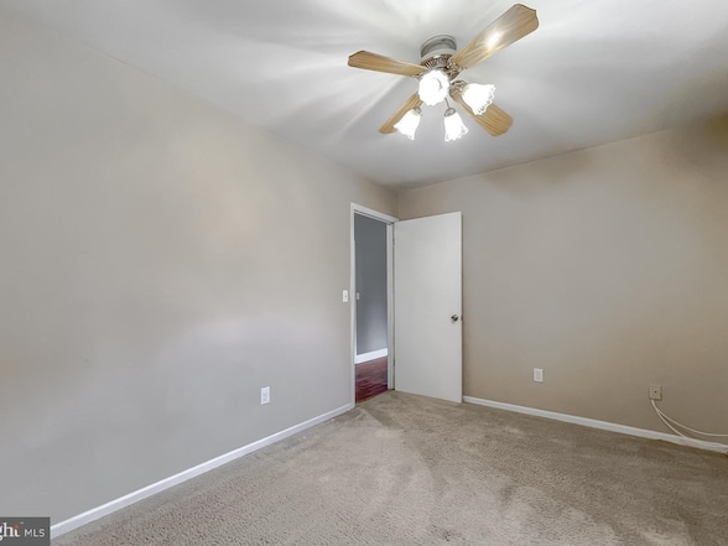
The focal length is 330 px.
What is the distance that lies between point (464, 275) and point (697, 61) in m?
2.20

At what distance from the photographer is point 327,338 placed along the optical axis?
3.02 m

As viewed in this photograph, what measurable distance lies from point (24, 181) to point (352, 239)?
232cm

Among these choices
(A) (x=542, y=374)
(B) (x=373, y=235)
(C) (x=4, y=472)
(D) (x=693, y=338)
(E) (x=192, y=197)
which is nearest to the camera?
(C) (x=4, y=472)

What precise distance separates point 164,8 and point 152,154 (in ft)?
2.45

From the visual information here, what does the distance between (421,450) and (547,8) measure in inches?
103

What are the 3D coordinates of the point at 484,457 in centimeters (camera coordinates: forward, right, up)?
(228, 83, -126)

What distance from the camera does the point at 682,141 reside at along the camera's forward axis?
252 centimetres

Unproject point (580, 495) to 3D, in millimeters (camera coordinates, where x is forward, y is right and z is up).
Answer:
(1852, 1192, -1232)

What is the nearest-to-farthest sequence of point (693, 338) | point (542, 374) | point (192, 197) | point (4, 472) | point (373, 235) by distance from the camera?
point (4, 472), point (192, 197), point (693, 338), point (542, 374), point (373, 235)

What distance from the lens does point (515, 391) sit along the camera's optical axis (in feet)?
10.5

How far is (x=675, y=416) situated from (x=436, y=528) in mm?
2175

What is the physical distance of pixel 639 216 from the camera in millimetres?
2660

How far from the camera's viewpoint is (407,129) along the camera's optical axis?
1879mm

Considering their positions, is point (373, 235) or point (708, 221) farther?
point (373, 235)

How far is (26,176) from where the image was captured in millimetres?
1479

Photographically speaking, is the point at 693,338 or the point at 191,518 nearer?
the point at 191,518

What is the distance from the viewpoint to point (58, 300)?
1.55 metres

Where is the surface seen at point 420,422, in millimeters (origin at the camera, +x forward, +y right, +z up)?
(2897, 489, -1307)

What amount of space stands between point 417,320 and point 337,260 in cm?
123

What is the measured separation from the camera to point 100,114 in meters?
1.70

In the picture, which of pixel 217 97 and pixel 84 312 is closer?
pixel 84 312

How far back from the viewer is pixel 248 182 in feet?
7.87
